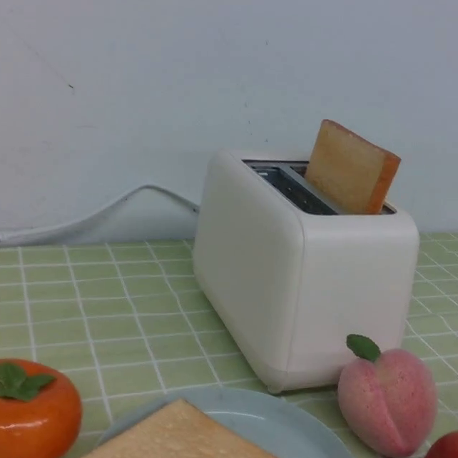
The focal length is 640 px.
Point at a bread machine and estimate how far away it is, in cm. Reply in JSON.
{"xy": [311, 277], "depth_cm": 49.9}
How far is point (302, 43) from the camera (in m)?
0.794
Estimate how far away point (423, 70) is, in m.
0.877
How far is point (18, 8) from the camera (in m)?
0.660
